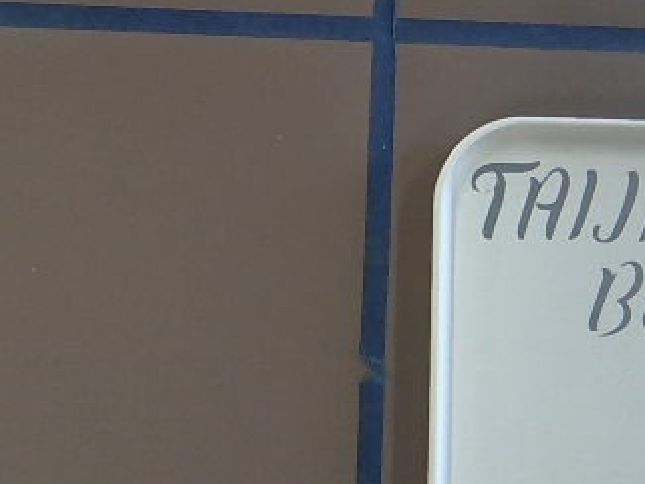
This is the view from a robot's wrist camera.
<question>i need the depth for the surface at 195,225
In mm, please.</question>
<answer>About 366mm.</answer>
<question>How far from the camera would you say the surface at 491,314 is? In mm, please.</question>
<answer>About 378mm.</answer>
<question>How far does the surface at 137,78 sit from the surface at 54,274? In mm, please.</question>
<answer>About 85mm.</answer>
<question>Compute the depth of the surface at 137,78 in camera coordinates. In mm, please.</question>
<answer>About 360mm.</answer>
